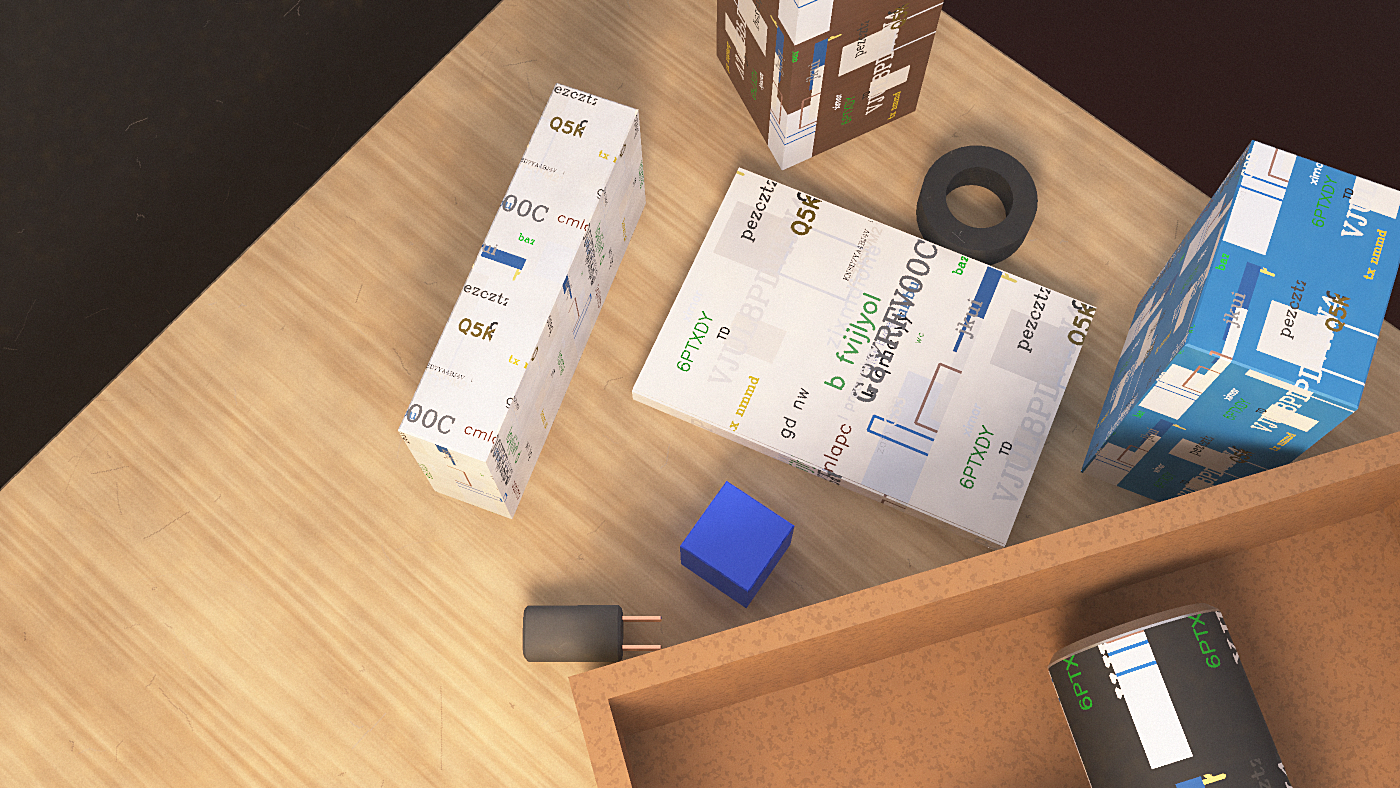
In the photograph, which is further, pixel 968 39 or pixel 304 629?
pixel 968 39

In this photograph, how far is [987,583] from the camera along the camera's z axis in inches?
22.60

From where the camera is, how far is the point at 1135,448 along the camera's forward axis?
2.169ft

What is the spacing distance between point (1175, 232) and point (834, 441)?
0.661 ft

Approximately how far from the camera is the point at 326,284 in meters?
0.744

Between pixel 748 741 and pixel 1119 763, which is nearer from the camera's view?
pixel 1119 763

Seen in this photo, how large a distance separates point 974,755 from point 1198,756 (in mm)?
104

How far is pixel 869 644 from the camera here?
0.627m

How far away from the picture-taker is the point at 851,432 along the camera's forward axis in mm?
706

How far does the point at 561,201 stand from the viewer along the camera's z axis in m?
0.655

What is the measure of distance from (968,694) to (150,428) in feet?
1.284

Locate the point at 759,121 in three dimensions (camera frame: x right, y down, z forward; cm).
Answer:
(2.9, -13.3, 76.2)

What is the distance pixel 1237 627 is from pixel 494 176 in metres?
0.405

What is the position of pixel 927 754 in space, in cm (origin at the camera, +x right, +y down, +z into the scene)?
(9.8, 15.5, 66.9)

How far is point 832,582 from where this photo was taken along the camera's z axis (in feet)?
2.284

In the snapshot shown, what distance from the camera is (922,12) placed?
0.682 m
